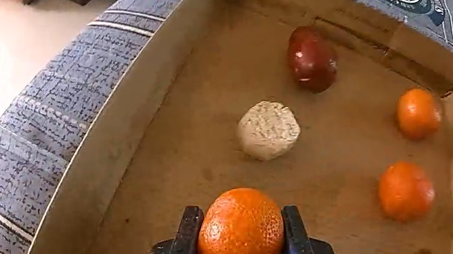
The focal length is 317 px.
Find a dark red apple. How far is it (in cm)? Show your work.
Location: (311, 59)
Endpoints: (287, 59), (337, 59)
Span in the image = 337 - 287 = 50 px
Actual span ≈ 2.9 cm
Distance = focal length × actual span / span in the image = 317 × 2.9 / 50 = 18.4 cm
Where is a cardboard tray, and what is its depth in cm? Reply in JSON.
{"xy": [140, 94], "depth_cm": 14.2}
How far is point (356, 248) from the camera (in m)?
0.145
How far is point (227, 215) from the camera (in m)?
0.100
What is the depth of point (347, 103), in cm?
18.9
